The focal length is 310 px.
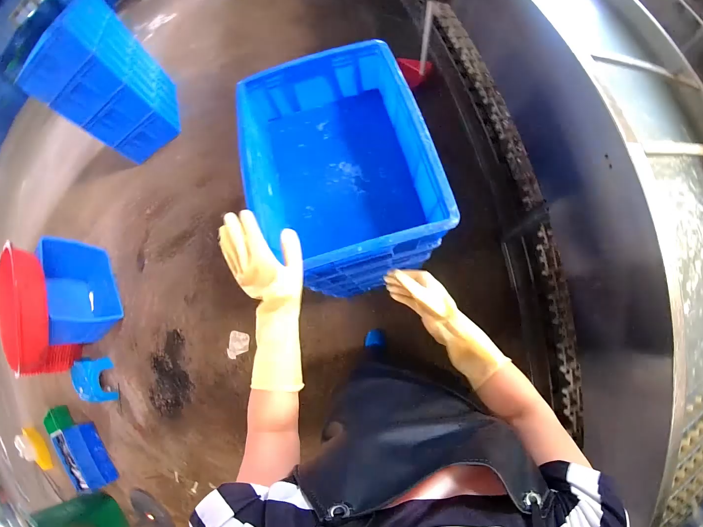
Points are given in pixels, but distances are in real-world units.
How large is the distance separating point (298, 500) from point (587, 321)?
0.81 metres

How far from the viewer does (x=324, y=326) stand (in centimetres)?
148.0

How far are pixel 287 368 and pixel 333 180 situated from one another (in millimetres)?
461

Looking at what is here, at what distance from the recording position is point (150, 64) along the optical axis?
1500mm

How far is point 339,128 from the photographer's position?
752mm

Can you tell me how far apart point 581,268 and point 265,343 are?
794 millimetres

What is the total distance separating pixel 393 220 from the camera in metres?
0.70

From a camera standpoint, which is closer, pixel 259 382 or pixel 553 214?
pixel 259 382

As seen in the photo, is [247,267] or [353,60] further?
[353,60]

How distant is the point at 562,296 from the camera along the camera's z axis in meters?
1.03

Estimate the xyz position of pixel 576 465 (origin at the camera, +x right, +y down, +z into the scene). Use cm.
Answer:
(22.6, 21.0, 20.0)

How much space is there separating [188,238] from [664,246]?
1.94 metres

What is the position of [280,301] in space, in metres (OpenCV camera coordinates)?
(-0.109, 0.058, 0.459)

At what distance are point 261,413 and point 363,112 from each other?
0.74 m

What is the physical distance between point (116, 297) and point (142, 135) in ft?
3.55

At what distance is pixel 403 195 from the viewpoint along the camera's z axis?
2.323ft

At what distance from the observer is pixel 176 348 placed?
1.51 meters

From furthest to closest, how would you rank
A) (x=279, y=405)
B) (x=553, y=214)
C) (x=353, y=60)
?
1. (x=553, y=214)
2. (x=353, y=60)
3. (x=279, y=405)

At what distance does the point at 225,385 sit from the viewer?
1435mm

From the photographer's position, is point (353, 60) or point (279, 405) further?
point (353, 60)

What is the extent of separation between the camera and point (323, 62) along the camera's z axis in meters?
0.61

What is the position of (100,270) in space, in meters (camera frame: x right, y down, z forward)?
(-1.870, 0.029, 1.707)

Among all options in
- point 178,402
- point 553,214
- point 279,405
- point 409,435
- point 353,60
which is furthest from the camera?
point 178,402
